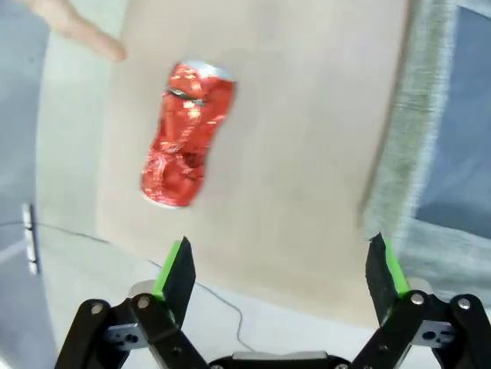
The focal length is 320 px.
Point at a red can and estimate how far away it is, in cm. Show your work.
Position in the image: (188, 145)
Edge pixels: (158, 125), (211, 143)
Size in pixels = sqrt((211 - 158)^2 + (143 - 125)^2) = 56 px
Actual size ≈ 4.8 cm
Depth = focal length * actual size / size in pixels = 320 * 4.8 / 56 = 27.4 cm
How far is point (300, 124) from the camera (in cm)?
27.6
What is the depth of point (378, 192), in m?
0.26
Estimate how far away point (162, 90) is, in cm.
29.1
